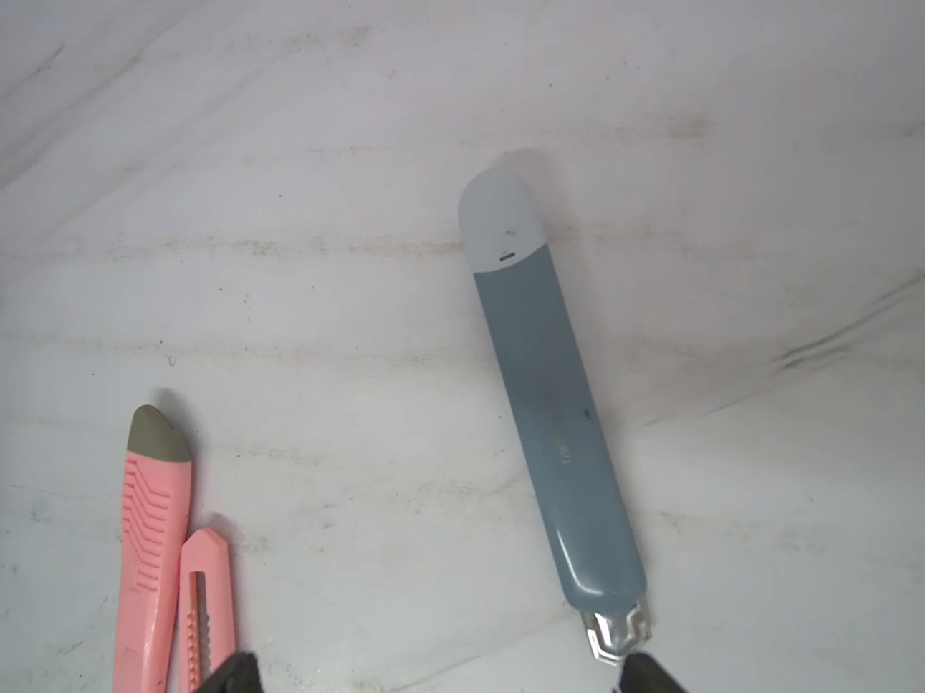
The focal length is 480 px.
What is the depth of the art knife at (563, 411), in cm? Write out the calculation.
Actual size ≈ 2.7 cm
Edge pixels: (515, 426), (594, 403)
Size in pixels = √((594 - 515)² + (426 - 403)²) = 82 px
Distance = focal length · actual size / size in pixels = 480 · 2.7 / 82 = 15.8 cm
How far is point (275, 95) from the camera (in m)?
0.21
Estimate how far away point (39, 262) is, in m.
0.26
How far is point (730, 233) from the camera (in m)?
0.16
